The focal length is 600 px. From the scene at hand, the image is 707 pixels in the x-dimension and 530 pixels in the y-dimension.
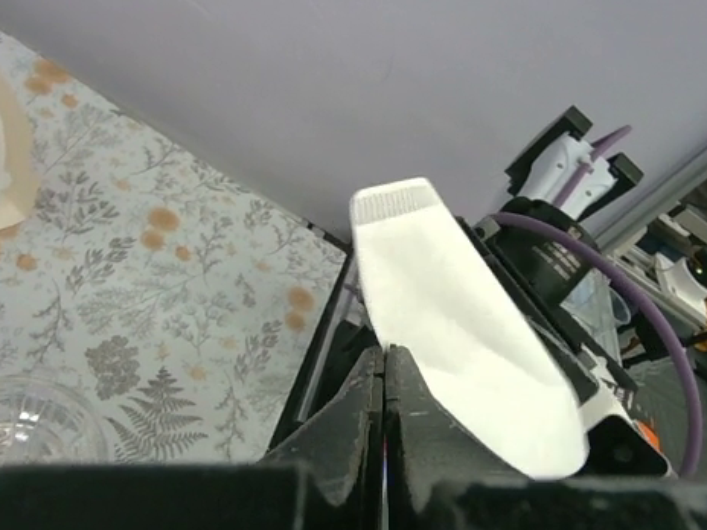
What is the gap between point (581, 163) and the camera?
1.635ft

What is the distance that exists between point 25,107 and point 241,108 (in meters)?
0.272

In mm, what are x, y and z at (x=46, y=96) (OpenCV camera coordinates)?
(-394, -217, 795)

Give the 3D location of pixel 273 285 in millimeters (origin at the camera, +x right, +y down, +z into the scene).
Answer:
(-105, 28, 804)

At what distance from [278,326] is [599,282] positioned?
813 millimetres

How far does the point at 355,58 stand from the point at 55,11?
1.376 ft

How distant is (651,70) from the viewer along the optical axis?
28.93 inches

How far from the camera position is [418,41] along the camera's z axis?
771mm

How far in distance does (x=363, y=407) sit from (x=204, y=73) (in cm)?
84.0

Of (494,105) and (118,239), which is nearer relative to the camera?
(118,239)

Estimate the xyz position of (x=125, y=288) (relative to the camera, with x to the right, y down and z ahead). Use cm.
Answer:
(-25.4, 2.7, 68.3)

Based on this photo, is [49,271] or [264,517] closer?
[264,517]

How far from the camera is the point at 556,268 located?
0.338 m

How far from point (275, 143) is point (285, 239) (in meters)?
0.152

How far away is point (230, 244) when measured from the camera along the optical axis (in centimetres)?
80.9

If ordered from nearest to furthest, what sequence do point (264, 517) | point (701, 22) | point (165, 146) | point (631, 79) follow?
point (264, 517) → point (701, 22) → point (631, 79) → point (165, 146)

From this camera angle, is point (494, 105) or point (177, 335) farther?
point (494, 105)

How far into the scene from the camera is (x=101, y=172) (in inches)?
30.14

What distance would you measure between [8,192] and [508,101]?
0.600 meters

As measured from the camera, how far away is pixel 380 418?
100 mm

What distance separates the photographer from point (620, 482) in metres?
0.032

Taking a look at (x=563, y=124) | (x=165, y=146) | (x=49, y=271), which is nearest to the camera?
(x=563, y=124)

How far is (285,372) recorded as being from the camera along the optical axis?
2.381 ft
